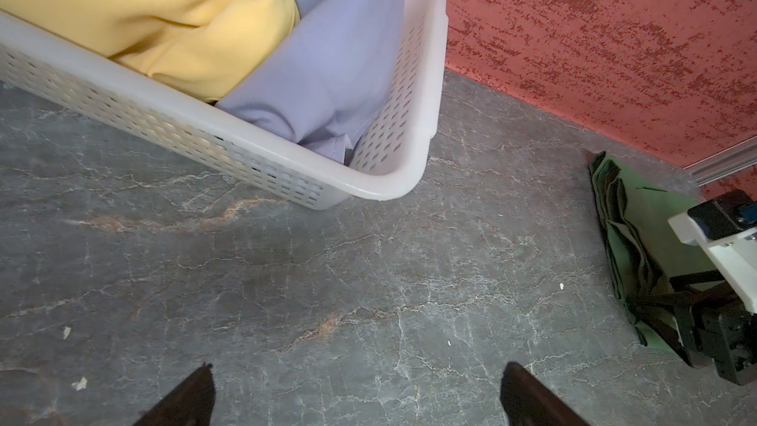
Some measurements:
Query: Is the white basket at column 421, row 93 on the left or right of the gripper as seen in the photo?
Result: right
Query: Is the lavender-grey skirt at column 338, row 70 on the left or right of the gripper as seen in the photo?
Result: left
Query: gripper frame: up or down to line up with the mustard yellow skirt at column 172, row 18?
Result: up
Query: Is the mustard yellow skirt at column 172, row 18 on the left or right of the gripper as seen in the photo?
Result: left
